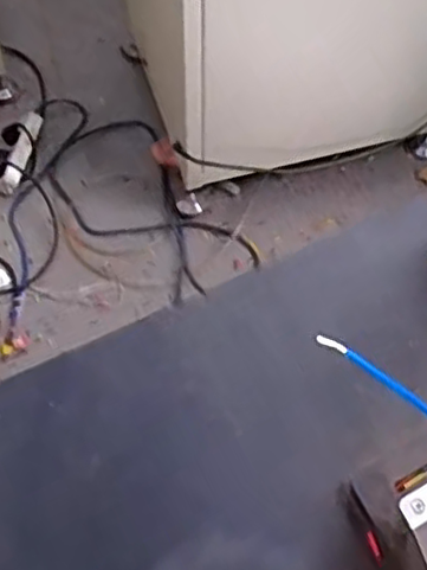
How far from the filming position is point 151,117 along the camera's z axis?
5.527ft

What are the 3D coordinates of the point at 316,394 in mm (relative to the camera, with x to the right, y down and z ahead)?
(69, 71, 528)

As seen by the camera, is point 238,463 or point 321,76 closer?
point 238,463

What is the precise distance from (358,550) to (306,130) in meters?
1.029

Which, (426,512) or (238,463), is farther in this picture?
(238,463)

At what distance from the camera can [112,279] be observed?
1519 mm

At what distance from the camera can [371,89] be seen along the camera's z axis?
1358 millimetres

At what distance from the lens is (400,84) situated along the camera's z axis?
135.5 centimetres

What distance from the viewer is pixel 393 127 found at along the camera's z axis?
1.436m

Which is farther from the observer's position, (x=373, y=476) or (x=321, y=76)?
(x=321, y=76)

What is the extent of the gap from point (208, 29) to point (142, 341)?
2.549 feet

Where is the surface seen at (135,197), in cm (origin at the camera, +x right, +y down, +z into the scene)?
(-15.5, -17.9, 157.6)

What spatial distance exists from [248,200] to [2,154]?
0.498 meters

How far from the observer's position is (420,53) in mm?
1300

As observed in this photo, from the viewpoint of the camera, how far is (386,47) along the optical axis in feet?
4.215

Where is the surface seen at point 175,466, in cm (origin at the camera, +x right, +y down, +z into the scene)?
(-2.2, 11.2, 51.5)

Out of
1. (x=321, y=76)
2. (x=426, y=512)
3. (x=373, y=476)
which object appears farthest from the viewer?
(x=321, y=76)

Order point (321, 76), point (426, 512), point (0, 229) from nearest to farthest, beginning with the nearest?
1. point (426, 512)
2. point (321, 76)
3. point (0, 229)

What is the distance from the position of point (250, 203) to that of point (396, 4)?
1.635 feet

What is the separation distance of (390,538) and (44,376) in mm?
242

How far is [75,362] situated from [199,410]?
0.292 feet

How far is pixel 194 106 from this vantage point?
4.345 feet

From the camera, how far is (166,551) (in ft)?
1.629
